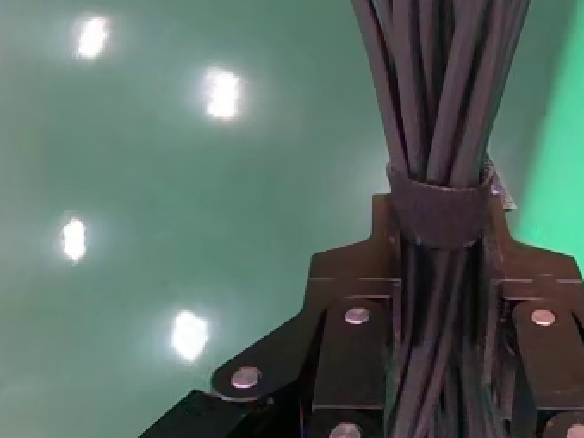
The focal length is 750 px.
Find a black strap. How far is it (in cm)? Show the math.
Pixel: (441, 214)
Endpoints: (393, 207), (490, 207)
Apparent span = 490 - 393 = 97 px
True span ≈ 1.9 cm
Distance = focal length * true span / apparent span = 750 * 1.9 / 97 = 14.7 cm
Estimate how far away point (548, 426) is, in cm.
9.7
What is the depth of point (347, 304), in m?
0.126
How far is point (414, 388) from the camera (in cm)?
15.4
